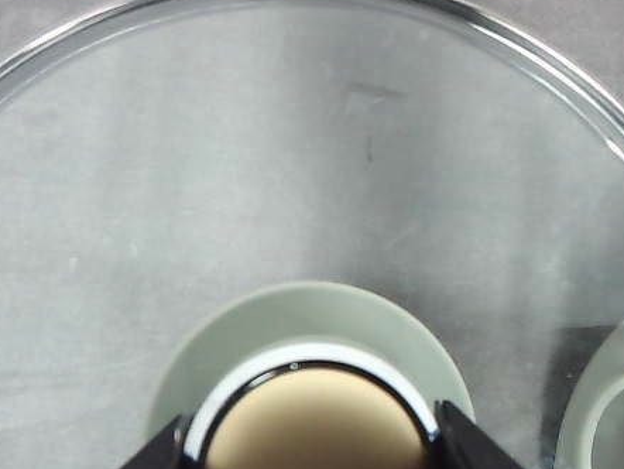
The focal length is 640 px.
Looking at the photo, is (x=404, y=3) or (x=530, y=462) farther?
(x=530, y=462)

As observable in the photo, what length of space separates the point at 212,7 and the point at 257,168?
232 mm

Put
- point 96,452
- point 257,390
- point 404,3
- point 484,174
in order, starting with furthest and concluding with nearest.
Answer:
point 484,174 → point 96,452 → point 404,3 → point 257,390

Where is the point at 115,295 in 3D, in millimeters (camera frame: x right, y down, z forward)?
(-119, 37, 389)

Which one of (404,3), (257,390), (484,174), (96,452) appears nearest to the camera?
(257,390)

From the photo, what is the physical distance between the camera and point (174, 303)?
38.9 cm

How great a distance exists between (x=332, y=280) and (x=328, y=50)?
0.467 feet

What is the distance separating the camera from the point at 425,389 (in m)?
0.271

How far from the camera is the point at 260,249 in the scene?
39.6cm

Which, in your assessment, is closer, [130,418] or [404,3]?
[404,3]

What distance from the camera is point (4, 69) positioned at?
166mm

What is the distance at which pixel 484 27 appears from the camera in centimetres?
17.4

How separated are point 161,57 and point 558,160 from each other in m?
0.259

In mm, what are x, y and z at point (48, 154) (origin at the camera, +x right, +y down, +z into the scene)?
(-162, -49, 405)

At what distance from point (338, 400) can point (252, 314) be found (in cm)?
3.5

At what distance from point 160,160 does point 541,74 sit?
10.93 inches

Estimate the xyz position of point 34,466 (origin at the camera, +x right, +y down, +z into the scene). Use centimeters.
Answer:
(-15.9, 13.4, 36.6)

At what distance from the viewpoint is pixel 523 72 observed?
0.180 meters

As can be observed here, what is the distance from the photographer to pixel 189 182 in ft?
1.326

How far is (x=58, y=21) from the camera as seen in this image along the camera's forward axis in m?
0.424

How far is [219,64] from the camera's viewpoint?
417 millimetres

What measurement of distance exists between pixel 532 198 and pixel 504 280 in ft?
0.179

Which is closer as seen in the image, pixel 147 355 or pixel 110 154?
pixel 147 355
